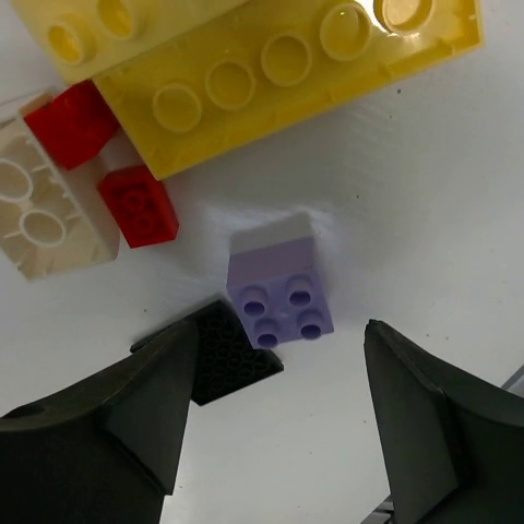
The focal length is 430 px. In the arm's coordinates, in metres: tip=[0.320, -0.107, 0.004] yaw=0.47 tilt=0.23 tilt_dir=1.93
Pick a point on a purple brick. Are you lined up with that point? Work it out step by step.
Purple brick: pixel (282, 293)
Spot straight below the gripper: (279, 323)
Gap right in the image ≈ 0.001 m
Gap up in the image ≈ 0.014 m
Image right, in the arm's axes = (cos(yaw), sin(yaw)) = (cos(0.47), sin(0.47)) = (0.892, 0.453)
Image up, in the arm's axes = (-sin(yaw), cos(yaw)) = (-0.453, 0.892)
Move = gap right · image right + gap up · image up = 0.001 · (0.892, 0.453) + 0.014 · (-0.453, 0.892) = (-0.005, 0.013) m
Goal = tip + move = (0.320, -0.107) + (-0.005, 0.013) = (0.315, -0.094) m
Length of the move = √((-0.005)² + 0.013²) = 0.014 m
Lined up (within 0.02 m)? 0.014 < 0.02, so yes
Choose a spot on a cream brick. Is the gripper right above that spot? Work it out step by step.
Cream brick: pixel (23, 207)
Spot straight below the gripper: (279, 323)
Gap right in the image ≈ -0.072 m
Gap up in the image ≈ 0.049 m
Image right, in the arm's axes = (cos(yaw), sin(yaw)) = (cos(0.47), sin(0.47)) = (0.892, 0.453)
Image up, in the arm's axes = (-sin(yaw), cos(yaw)) = (-0.453, 0.892)
Move = gap right · image right + gap up · image up = -0.072 · (0.892, 0.453) + 0.049 · (-0.453, 0.892) = (-0.086, 0.011) m
Goal = tip + move = (0.320, -0.107) + (-0.086, 0.011) = (0.234, -0.096) m
Length of the move = √((-0.086)² + 0.011²) = 0.087 m
Lined up (within 0.02 m)? 0.087 ≥ 0.02, so no
